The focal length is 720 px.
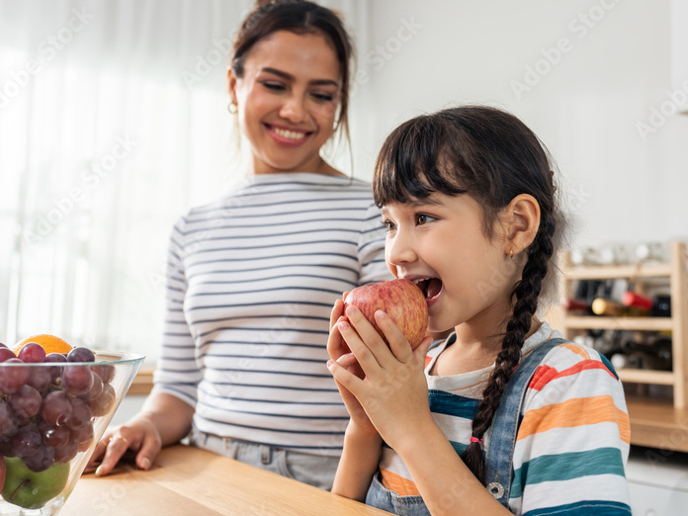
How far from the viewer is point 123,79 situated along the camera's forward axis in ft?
9.84

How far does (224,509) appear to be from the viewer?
73 centimetres

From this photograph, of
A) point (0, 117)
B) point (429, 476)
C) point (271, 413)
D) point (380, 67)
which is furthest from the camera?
point (380, 67)

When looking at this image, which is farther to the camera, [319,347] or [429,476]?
[319,347]

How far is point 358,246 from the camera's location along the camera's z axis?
3.87 feet

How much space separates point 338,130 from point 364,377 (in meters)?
0.76

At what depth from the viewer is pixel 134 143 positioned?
9.91ft

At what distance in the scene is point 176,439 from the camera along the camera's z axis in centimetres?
123

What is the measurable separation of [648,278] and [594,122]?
2.24 feet

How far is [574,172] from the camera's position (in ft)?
8.44

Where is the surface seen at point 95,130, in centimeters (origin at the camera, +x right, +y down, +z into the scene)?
(-104, -53, 292)

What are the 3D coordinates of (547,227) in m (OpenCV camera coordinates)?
(0.24, -0.04, 0.86)

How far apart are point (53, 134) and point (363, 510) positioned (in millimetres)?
2518

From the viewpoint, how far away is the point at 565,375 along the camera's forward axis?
0.73m

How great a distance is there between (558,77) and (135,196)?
1.76 m

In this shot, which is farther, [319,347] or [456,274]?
[319,347]

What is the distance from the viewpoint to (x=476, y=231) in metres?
0.81

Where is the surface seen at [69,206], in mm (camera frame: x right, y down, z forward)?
(-1117, -211, 2848)

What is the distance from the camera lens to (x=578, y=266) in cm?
218

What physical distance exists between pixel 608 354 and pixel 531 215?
1520 mm

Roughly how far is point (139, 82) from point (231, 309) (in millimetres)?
2147

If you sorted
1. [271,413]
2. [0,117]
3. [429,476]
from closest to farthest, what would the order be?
[429,476], [271,413], [0,117]

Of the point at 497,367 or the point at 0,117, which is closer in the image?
the point at 497,367
